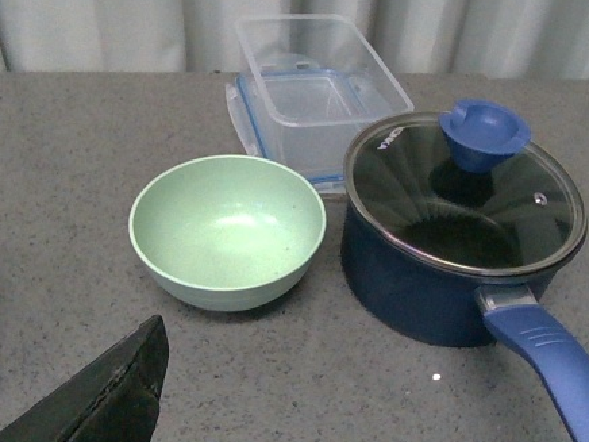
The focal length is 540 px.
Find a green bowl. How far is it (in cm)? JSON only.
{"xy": [224, 229], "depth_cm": 42.5}
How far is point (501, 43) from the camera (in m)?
0.70
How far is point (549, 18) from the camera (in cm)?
68.6
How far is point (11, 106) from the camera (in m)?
0.54
